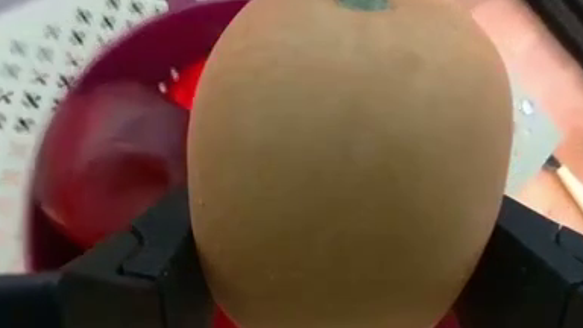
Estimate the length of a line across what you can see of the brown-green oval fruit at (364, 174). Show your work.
Actual span ≈ 4.7 cm
Edge pixels: (188, 139), (500, 202)
Span in the image = √((500 − 188)² + (202 − 139)²) = 318 px
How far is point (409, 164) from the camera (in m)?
0.063
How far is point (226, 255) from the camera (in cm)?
7.0
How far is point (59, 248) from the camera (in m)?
0.132
